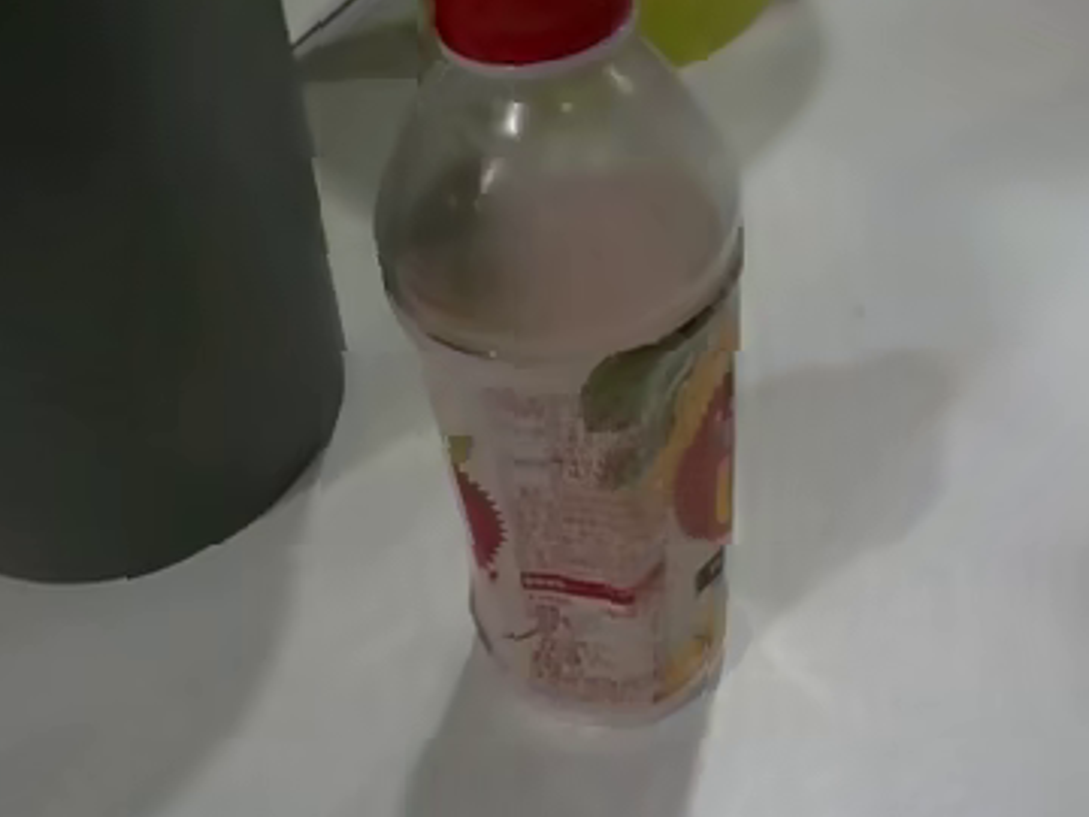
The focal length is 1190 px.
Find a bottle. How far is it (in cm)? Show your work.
Position in the image: (561, 304)
Endpoints: (382, 270), (739, 270)
Size in the image = 739 - 382 = 357 px
Real size ~ 6.4 cm
Distance from the camera = focal length * real size / size in the image = 1190 * 6.4 / 357 = 21.3 cm
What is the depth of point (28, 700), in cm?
35.4
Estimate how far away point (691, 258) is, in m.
0.201
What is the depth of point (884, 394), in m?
0.368
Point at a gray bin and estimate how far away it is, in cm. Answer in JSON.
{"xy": [13, 180], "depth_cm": 24.9}
